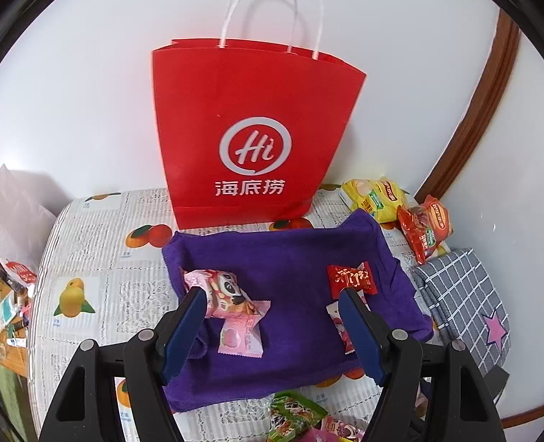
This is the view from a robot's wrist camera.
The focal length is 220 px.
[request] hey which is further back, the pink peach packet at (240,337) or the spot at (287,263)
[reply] spot at (287,263)
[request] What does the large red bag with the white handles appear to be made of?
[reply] Paper
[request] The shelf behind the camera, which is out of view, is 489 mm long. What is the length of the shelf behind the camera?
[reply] 489 mm
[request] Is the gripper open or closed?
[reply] The gripper is open.
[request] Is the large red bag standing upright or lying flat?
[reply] Standing upright
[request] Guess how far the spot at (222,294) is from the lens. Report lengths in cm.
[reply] 22.6
